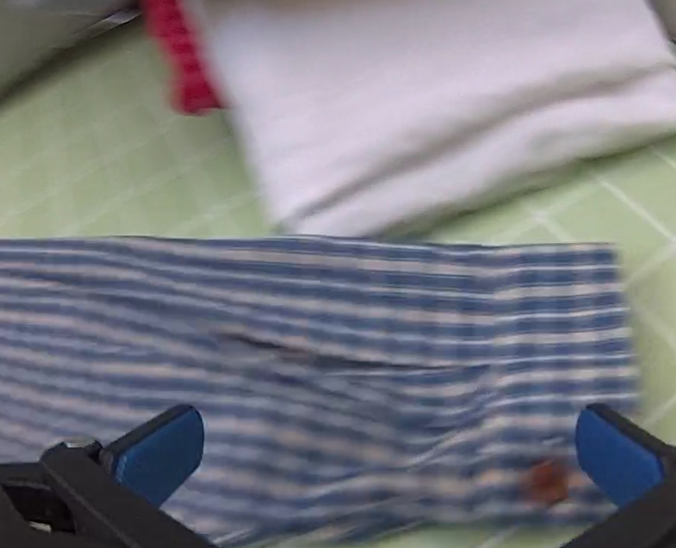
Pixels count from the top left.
depth of the brown button at pixel x=546, y=478
[mm] 153 mm.
Work out how far the sleeve cuff at pixel x=557, y=361 is from the camera's viewpoint. [mm] 176 mm.
Would you say the spot at x=288, y=310 sits under 100 mm away from the camera? Reply YES or NO. NO.
Distance of the spot at x=328, y=101 from the lens, in mm? 227 mm.
quick q: the spot at x=478, y=472 farther from cam than the spot at x=628, y=32? Reply YES or NO. NO.
The sleeve cuff at pixel x=557, y=361 from the brown button at pixel x=546, y=478, distance, in mm? 40 mm.
Which is more close to camera, the spot at x=469, y=519 or the spot at x=278, y=207? The spot at x=469, y=519.
